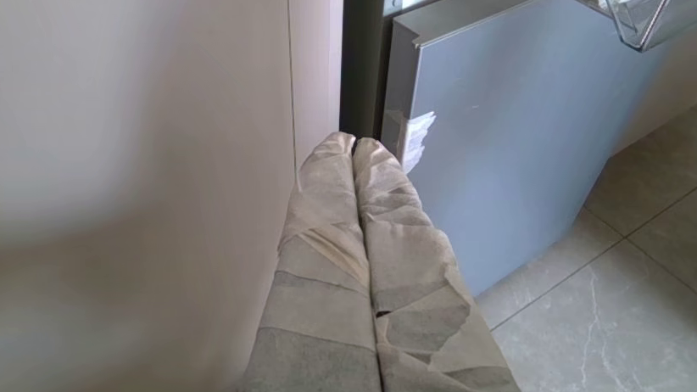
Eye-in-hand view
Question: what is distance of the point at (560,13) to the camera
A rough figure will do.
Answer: 67 cm

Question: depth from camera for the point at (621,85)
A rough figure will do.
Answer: 92 cm

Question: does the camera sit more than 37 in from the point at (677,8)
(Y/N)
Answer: N

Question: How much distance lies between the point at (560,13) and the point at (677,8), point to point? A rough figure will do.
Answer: 23 cm

